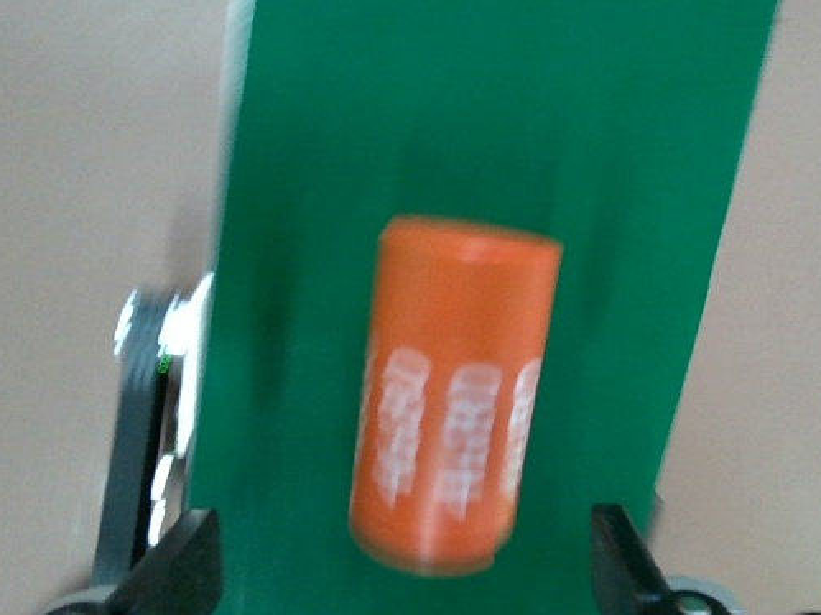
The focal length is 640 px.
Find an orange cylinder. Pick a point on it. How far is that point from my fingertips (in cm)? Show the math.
Where the fingertips would meet: at (409, 522), depth ≈ 16.4 cm
Orange cylinder: at (464, 290), depth ≈ 13.6 cm
Ahead = object depth - fingertip depth = 13.6 - 16.4 = -2.8 cm
Right of the fingertips ≈ 1.4 cm
Down from the fingertips ≈ -6.0 cm
Straight-line distance = √(ahead² + right² + down²) = √((-2.8)² + 1.4² + (-6.0)²) = 6.8 cm
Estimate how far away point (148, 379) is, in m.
0.198
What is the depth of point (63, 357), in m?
0.230
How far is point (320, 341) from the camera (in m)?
0.179
